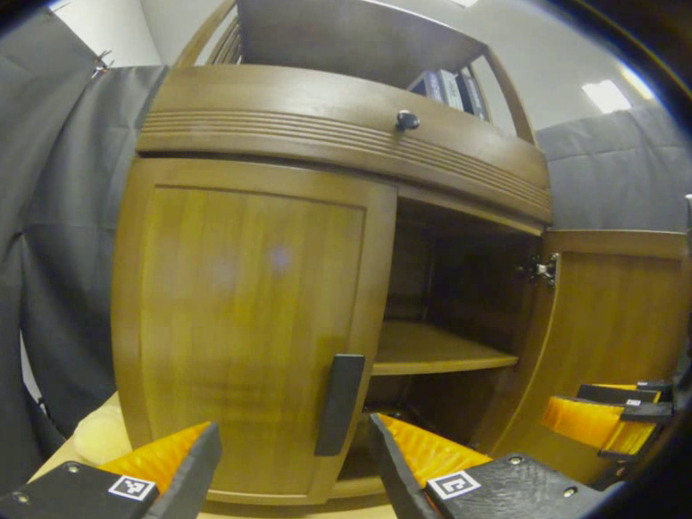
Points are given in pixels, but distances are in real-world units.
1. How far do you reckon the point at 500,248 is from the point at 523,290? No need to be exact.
11 centimeters
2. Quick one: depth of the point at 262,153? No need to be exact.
27 centimeters
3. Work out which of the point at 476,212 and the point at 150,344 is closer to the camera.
the point at 150,344
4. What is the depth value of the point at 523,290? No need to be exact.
44 centimeters
